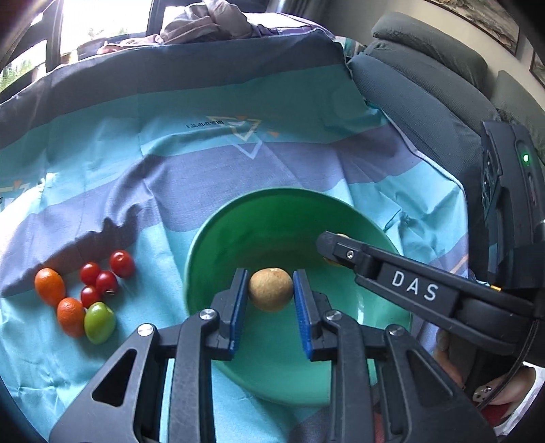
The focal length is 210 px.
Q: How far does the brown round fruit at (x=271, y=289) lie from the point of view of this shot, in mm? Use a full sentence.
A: The estimated depth of the brown round fruit at (x=271, y=289) from the camera is 107mm.
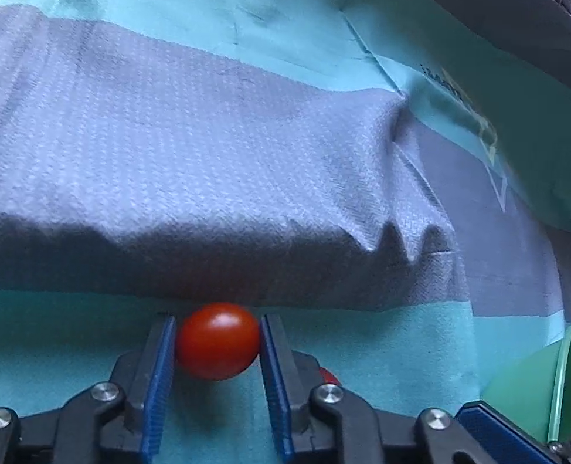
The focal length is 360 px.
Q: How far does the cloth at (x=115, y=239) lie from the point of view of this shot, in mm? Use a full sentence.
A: The estimated depth of the cloth at (x=115, y=239) from the camera is 97mm.
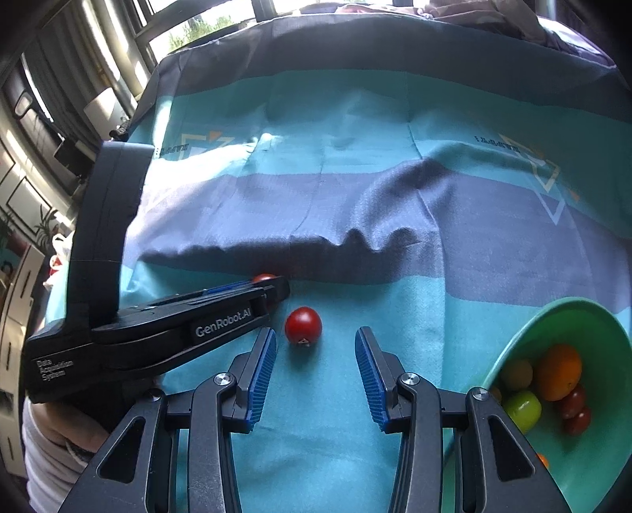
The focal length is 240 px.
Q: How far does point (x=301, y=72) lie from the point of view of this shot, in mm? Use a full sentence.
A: The estimated depth of point (x=301, y=72) from the camera is 324mm.
